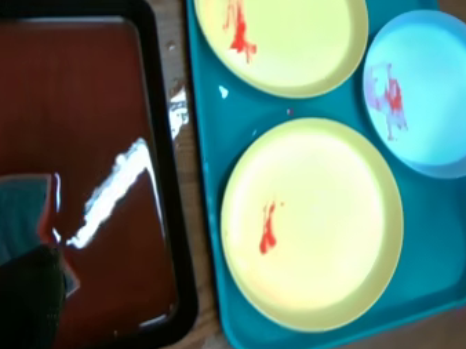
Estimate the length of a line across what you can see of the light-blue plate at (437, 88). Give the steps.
Physical size ≈ 18.5 cm
Edges: (435, 11), (435, 177)
Size in pixels = 177 − 11 = 166 px
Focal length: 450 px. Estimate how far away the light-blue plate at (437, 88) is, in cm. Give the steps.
Depth = focal length × physical size ÷ size in pixels = 450 × 18.5 ÷ 166 = 50.2 cm
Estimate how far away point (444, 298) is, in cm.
46.1
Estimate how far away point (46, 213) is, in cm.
31.7
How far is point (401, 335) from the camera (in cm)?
43.5
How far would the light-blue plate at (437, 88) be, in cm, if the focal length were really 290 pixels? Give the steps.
Depth = focal length × physical size ÷ size in pixels = 290 × 18.5 ÷ 166 = 32.3 cm
